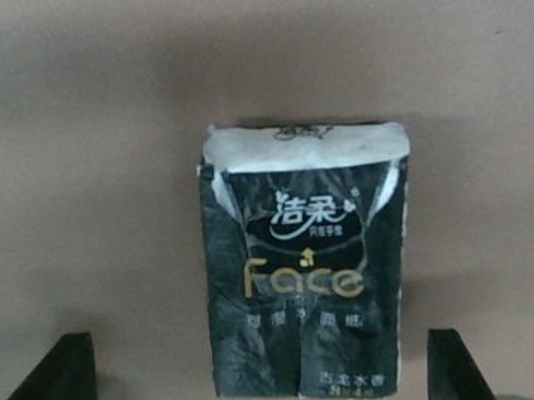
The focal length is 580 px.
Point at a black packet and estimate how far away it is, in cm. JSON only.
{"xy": [304, 203], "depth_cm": 14.1}
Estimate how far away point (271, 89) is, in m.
0.16
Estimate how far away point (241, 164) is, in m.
0.14
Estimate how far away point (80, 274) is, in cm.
18.2
